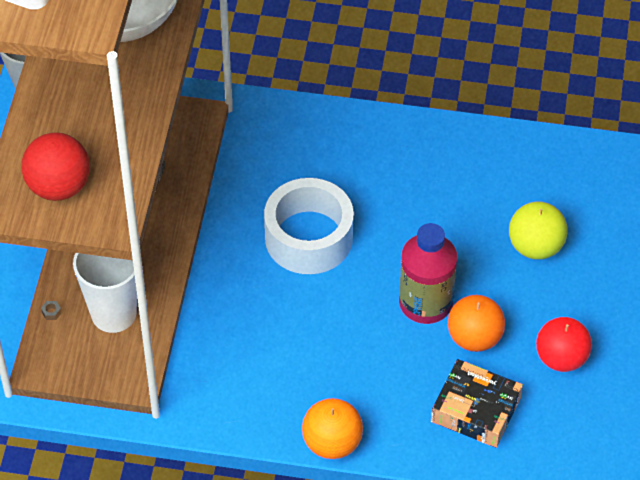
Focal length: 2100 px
the ball located at (x=55, y=166) camera range = 2.02 m
the nut located at (x=51, y=306) camera range = 2.35 m
pixel (x=293, y=140) camera range = 2.51 m
the bottle located at (x=427, y=275) camera range = 2.28 m
pixel (x=232, y=322) camera range = 2.36 m
pixel (x=175, y=136) camera range = 2.49 m
measured depth of pixel (x=162, y=371) = 2.30 m
